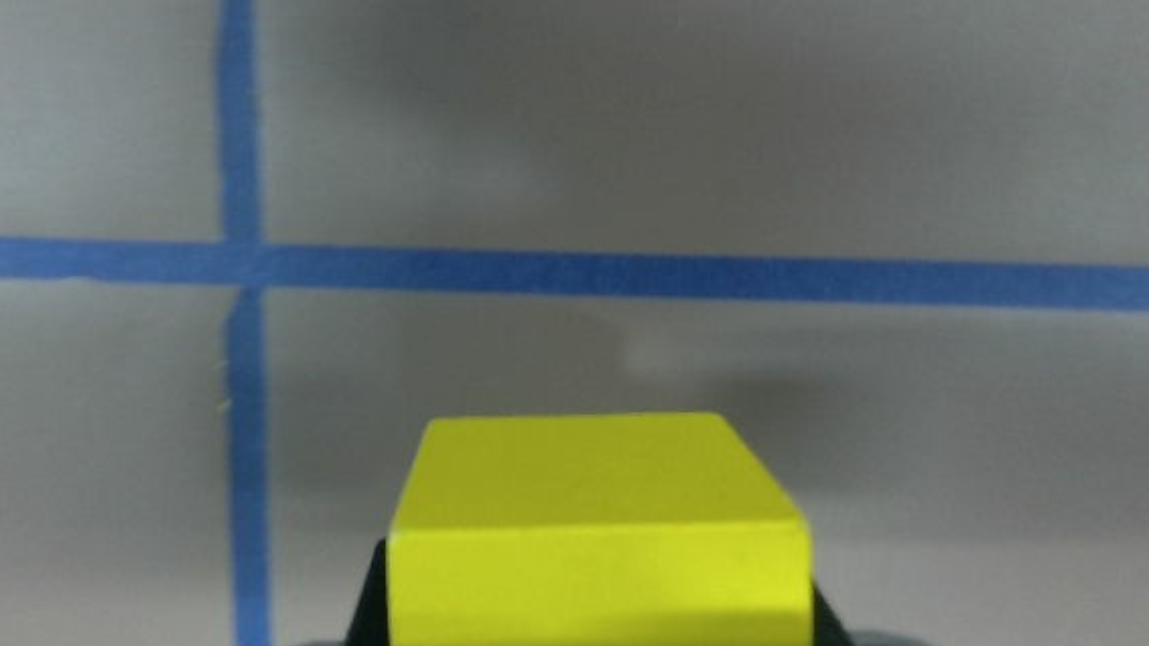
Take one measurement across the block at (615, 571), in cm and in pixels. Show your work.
Physical size ≈ 5.1 cm
Edge pixels: (388, 571), (808, 571)
Size in the image = 808 − 388 = 420 px
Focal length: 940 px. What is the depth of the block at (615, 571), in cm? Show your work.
Distance from the camera = focal length × physical size / size in the image = 940 × 5.1 / 420 = 11.4 cm
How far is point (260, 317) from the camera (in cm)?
21.5
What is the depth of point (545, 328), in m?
0.21
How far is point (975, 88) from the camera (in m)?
0.20
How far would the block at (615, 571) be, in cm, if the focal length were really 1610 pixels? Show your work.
Distance from the camera = focal length × physical size / size in the image = 1610 × 5.1 / 420 = 19.6 cm
